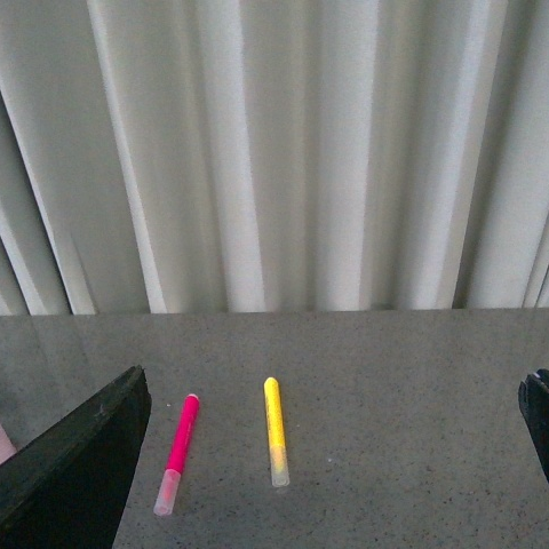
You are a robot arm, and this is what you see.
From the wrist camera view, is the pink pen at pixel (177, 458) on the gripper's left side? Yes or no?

yes

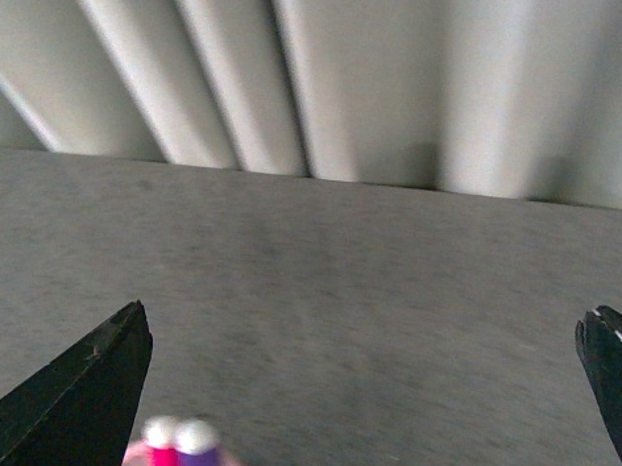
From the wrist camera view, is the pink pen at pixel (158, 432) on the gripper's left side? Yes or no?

yes

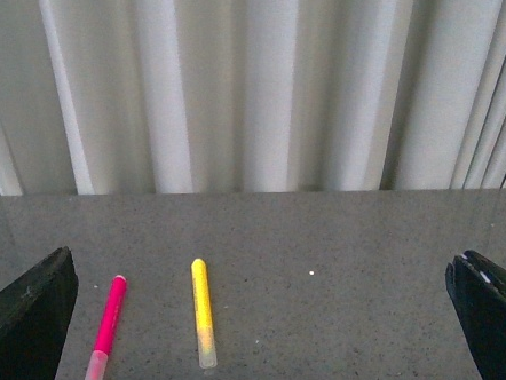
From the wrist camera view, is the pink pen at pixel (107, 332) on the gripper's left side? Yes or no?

yes

